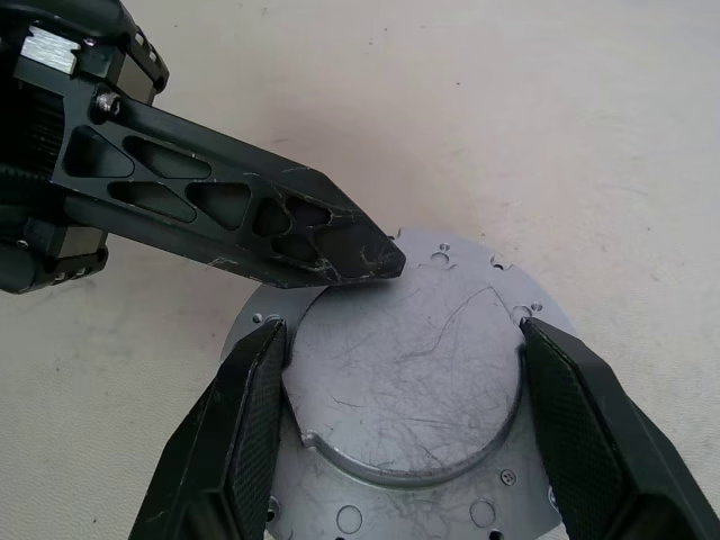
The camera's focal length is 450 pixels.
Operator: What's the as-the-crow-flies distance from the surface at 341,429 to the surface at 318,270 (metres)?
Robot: About 0.033m
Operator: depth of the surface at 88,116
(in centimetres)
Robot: About 8.1cm
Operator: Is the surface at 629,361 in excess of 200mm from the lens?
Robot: No
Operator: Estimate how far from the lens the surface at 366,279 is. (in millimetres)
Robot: About 100mm
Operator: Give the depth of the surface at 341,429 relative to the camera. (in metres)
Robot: About 0.089m
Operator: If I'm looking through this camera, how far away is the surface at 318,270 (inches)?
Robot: About 3.8in
